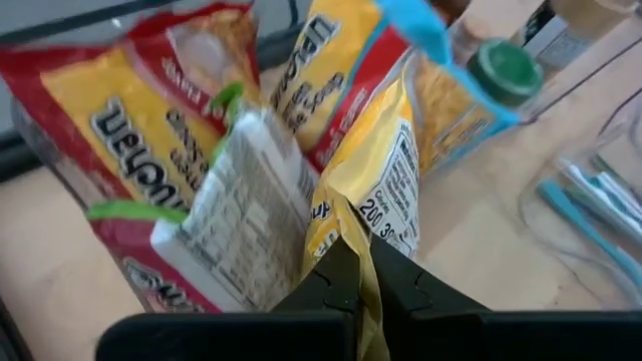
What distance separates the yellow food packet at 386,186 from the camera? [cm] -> 10.5cm.
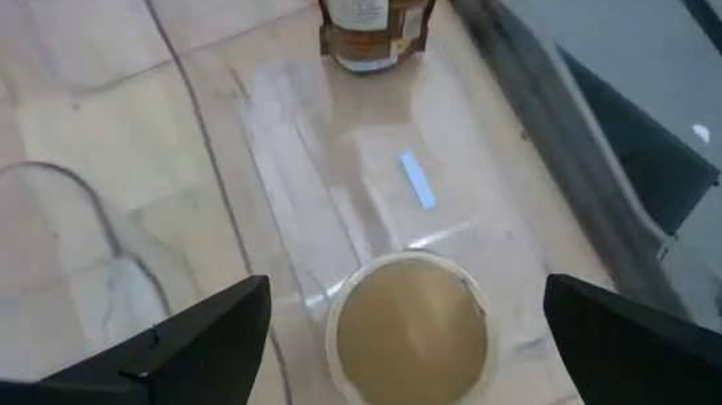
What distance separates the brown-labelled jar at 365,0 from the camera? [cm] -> 23.8cm.
